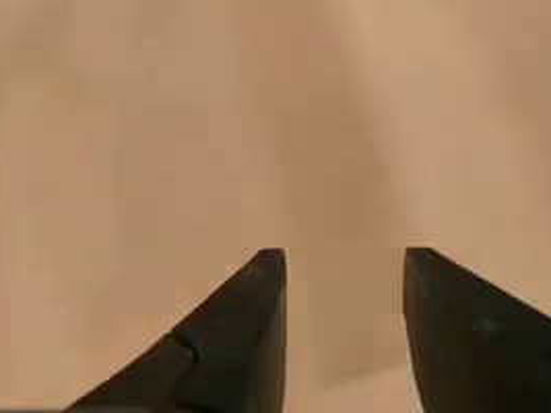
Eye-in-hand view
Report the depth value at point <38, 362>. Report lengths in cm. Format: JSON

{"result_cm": 29.0}

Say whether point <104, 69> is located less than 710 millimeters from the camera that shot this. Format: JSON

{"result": true}

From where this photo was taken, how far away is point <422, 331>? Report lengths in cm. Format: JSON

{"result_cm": 9.5}

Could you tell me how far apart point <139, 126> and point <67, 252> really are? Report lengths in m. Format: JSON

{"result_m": 0.067}

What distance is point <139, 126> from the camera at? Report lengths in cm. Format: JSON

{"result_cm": 31.5}

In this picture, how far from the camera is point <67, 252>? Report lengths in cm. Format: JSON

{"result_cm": 30.4}

